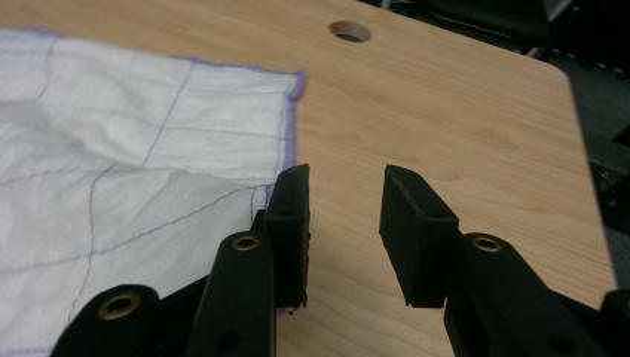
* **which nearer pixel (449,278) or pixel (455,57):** Pixel (449,278)
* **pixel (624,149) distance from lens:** 122.7cm
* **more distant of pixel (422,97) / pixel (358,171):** Pixel (422,97)
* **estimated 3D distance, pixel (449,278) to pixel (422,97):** 25.8cm
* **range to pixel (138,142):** 22.2cm
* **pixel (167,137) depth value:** 22.7cm
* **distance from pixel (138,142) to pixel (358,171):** 15.5cm
